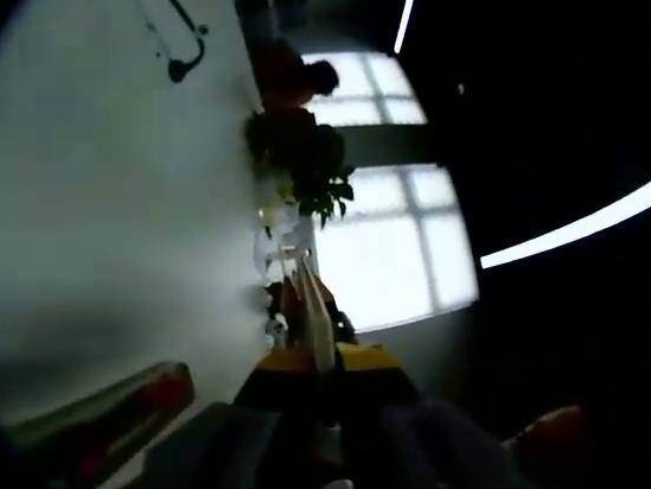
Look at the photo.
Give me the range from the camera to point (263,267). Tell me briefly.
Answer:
83 centimeters from the camera.
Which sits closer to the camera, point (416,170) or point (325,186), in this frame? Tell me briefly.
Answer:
Closer: point (325,186)
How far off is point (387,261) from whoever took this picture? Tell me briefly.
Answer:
Its depth is about 264 centimeters.
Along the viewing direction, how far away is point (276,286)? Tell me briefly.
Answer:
79 centimeters.
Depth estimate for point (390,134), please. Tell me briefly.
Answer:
Its depth is about 292 centimeters.
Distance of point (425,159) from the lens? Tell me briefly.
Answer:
That's 288 centimeters.
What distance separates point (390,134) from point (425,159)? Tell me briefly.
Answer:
Estimated: 55 centimeters.
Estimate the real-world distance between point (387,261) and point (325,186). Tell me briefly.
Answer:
Roughly 190 centimeters in a straight line.
